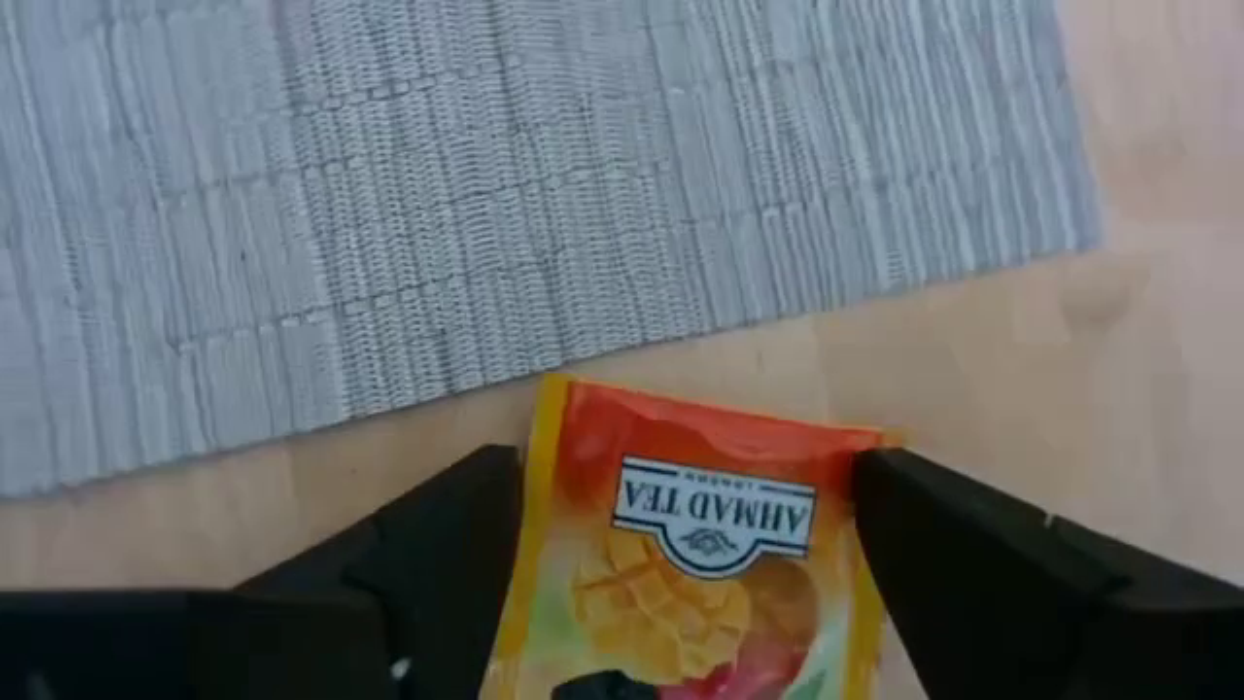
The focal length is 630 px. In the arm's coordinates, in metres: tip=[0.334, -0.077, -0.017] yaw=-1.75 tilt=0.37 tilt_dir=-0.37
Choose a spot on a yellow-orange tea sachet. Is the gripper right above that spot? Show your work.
Yellow-orange tea sachet: at (691, 555)
Going straight down, the gripper lands at: (686, 459)
Error right in the picture ≈ -0.002 m
Error up in the picture ≈ -0.014 m
Picture right, in the arm's axes = (cos(yaw), sin(yaw)) = (cos(-1.75), sin(-1.75)) = (-0.178, -0.984)
Picture up, in the arm's axes = (-sin(yaw), cos(yaw)) = (0.984, -0.178)
Move = error right * picture right + error up * picture up = -0.002 * (-0.178, -0.984) + (-0.014) * (0.984, -0.178) = (-0.013, 0.004) m
Target = tip + move = (0.334, -0.077) + (-0.013, 0.004) = (0.321, -0.073) m
Length of the move = sqrt((-0.013)^2 + 0.004^2) = 0.014 m
Lined up (within 0.02 m)? 0.014 < 0.02, so yes
